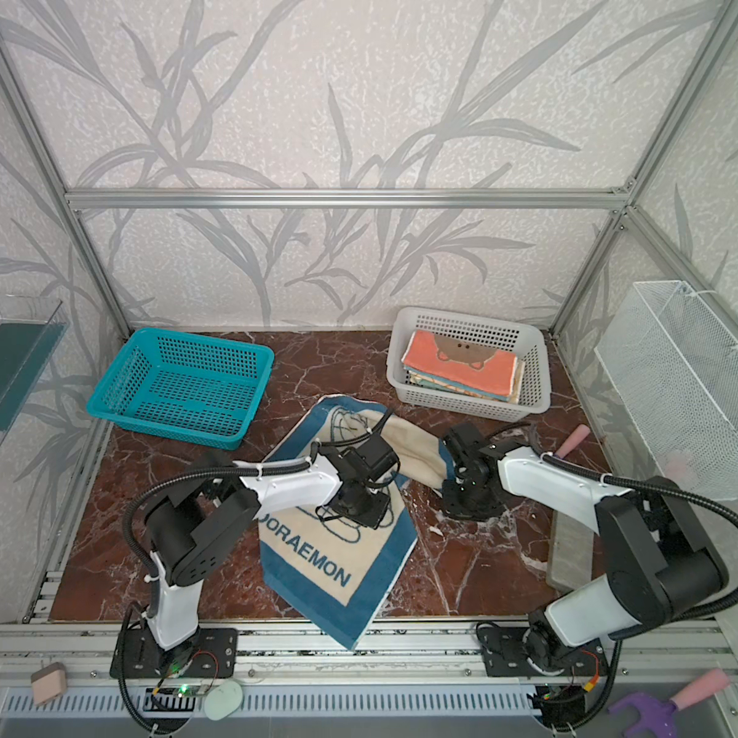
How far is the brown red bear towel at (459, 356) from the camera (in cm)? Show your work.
Physical size ≈ 28.0 cm
Opposite edges: (402, 337), (516, 374)
Apparent size = √((516 − 402)² + (374 − 337)²) = 120 px
Focal length ≈ 450 px
Distance = focal length × physical size / apparent size = 450 × 28.0 / 120 = 105.0 cm
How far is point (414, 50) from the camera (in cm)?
78.5
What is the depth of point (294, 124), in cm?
87.8
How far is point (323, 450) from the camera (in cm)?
68.4
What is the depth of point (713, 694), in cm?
72.1
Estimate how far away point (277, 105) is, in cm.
84.9
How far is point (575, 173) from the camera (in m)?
0.955
